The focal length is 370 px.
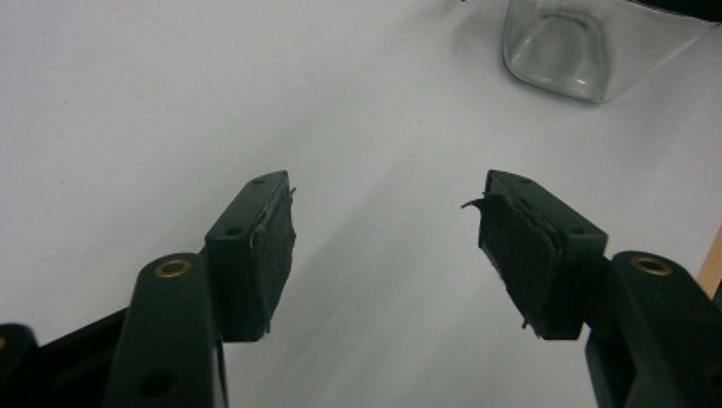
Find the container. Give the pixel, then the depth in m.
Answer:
(559, 46), 0.224 m

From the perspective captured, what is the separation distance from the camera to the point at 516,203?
9.0cm

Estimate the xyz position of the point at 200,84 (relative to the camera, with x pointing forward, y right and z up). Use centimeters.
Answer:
(18.5, -8.1, 6.1)

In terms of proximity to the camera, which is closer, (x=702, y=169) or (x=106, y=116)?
(x=106, y=116)

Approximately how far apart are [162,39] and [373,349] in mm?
185

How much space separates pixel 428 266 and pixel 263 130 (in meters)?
0.104

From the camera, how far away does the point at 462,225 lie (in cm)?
18.2

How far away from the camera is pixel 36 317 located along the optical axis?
0.145 metres

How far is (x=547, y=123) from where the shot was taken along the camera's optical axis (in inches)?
8.21

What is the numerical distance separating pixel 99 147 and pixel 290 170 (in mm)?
87

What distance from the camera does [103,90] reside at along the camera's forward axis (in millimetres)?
177

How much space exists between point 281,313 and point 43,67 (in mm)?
165

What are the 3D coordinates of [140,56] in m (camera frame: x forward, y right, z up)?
(0.184, -0.111, 0.074)

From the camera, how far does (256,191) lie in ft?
0.316

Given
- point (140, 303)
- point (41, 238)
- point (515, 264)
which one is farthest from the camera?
point (41, 238)

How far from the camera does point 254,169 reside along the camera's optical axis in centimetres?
17.6

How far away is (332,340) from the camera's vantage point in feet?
0.514

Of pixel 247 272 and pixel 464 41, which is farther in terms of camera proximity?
pixel 464 41
